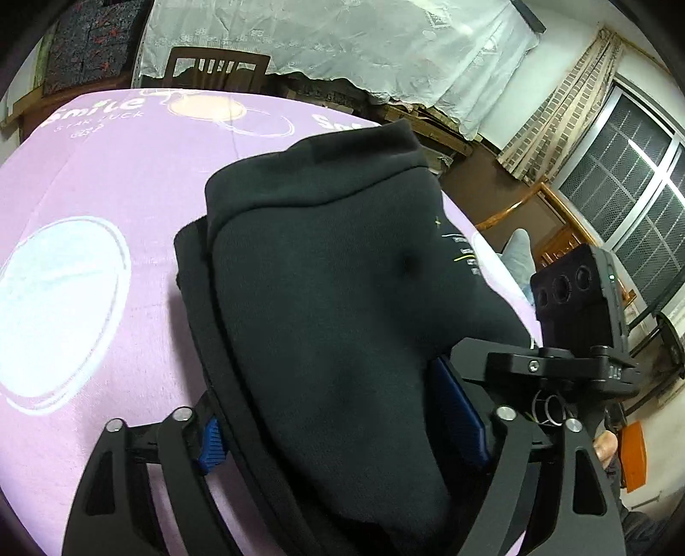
Prompt: From this vantage point, how far off is point [301, 424]? Give it in mm. Tell me briefly.
Response: The scene depth at point [301, 424] is 76 millimeters.

Prompt: From this vantage point, how far off is point [513, 94]? Give it in mm. Tell me briefly.
Response: The scene depth at point [513, 94] is 1014 millimeters.

Prompt: From this vantage point, how far off is point [249, 370]? Give it in mm. Tell me briefly.
Response: The scene depth at point [249, 370] is 82 millimeters.

Prompt: From this vantage point, how far off is point [433, 93]? Give it in mm. Tell me briefly.
Response: The scene depth at point [433, 93] is 1015 millimeters.

